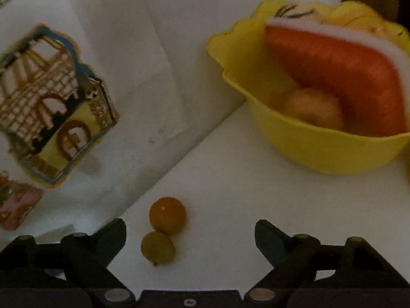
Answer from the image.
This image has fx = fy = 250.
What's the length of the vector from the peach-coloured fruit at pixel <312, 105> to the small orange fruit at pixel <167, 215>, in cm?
14.8
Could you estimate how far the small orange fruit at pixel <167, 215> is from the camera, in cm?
20.4
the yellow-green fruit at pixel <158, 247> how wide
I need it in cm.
2.7
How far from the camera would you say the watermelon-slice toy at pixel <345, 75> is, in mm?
133
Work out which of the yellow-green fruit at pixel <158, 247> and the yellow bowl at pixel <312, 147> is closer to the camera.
yellow bowl
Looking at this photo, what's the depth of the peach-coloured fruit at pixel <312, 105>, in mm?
172
